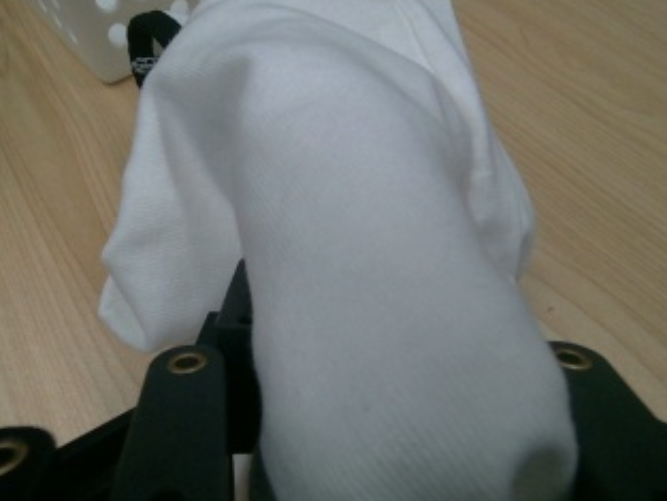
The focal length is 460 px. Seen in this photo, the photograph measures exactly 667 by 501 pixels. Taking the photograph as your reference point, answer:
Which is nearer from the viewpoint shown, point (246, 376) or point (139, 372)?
point (246, 376)

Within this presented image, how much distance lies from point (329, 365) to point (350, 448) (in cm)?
1.1

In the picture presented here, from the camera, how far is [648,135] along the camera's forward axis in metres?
0.21

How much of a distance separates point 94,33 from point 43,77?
0.154ft

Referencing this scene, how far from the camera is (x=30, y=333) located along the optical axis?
14.3 cm

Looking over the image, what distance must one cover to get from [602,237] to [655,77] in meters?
0.11

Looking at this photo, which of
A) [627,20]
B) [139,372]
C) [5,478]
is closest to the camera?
[5,478]

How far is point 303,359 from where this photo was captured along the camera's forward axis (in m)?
0.06

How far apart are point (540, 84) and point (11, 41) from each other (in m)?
0.26

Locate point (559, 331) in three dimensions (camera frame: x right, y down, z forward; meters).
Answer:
(0.075, 0.027, 0.158)

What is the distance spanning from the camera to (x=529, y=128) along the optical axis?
0.21 m

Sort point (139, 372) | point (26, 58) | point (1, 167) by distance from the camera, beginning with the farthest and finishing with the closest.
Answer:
point (26, 58) > point (1, 167) > point (139, 372)

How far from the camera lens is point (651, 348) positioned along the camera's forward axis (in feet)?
0.51

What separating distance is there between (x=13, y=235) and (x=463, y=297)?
0.17m

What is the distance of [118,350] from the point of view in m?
0.14

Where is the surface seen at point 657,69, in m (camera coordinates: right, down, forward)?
(0.159, -0.089, 0.236)

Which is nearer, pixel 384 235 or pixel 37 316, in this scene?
pixel 384 235

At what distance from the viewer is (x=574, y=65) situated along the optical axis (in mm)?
234

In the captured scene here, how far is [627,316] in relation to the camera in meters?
0.16

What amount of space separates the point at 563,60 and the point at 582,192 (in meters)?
0.09

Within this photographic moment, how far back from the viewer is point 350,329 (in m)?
0.06

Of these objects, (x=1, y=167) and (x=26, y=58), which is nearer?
(x=1, y=167)

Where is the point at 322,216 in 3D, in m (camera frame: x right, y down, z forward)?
(-0.002, -0.005, 0.069)
